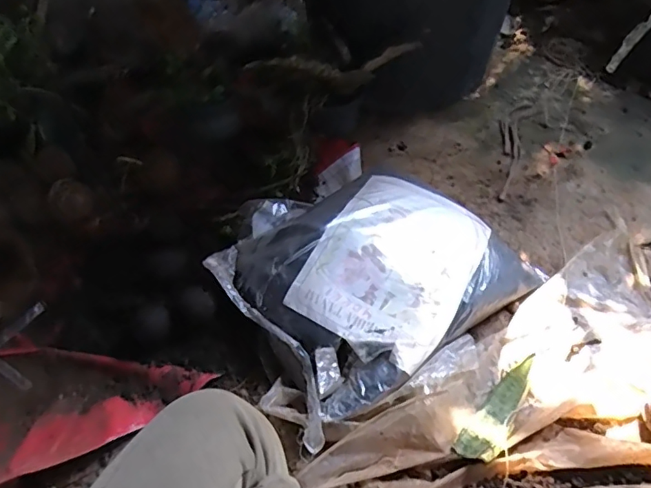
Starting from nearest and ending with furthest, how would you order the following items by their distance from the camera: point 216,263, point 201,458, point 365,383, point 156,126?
point 201,458
point 365,383
point 216,263
point 156,126

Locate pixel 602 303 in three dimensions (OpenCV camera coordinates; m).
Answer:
(0.404, 0.086, 0.738)

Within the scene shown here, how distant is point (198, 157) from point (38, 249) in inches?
12.09

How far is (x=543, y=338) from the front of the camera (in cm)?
70.6

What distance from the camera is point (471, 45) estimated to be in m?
0.94

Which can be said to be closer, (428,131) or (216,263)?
(216,263)

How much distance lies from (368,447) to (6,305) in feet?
1.82

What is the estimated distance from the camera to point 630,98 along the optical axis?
1023 mm

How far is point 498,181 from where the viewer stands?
90.9 cm

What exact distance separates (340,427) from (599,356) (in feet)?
1.21

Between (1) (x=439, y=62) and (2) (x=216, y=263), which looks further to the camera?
(1) (x=439, y=62)

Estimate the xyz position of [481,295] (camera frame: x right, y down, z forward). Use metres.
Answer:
(0.218, 0.072, 0.707)

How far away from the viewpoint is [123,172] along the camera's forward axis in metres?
0.90

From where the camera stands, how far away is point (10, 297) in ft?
2.42

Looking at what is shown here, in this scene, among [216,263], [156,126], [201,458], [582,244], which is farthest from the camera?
[156,126]

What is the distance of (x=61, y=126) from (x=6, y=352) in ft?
1.41

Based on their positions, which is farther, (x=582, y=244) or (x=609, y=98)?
(x=609, y=98)

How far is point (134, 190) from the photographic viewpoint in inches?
35.67

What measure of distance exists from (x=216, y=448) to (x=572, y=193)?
73.7 centimetres

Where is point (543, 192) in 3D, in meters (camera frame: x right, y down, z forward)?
(0.382, -0.090, 0.885)

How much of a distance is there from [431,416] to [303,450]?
0.16 meters

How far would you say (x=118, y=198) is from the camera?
89.7 cm

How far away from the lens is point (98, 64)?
0.93 metres
